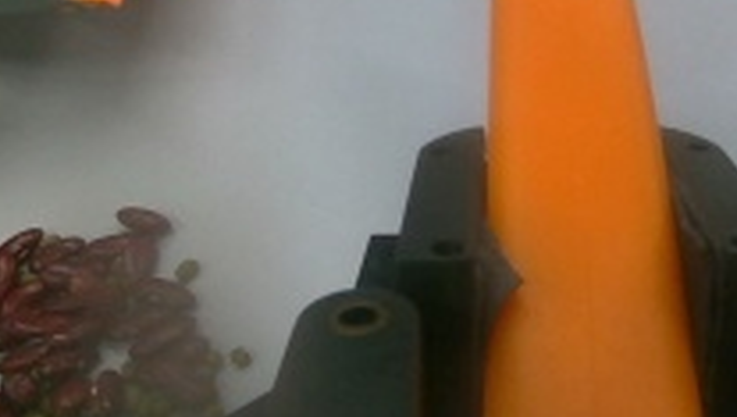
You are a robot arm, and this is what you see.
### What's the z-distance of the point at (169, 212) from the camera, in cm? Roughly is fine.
That's 23 cm.

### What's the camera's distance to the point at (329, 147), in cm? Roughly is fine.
23 cm, roughly.

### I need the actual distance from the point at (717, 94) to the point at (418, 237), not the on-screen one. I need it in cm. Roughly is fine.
approx 16 cm

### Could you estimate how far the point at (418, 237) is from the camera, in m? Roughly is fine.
Estimated at 0.08 m.

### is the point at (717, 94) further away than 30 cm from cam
Nope.

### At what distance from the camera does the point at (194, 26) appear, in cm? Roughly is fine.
Roughly 29 cm.

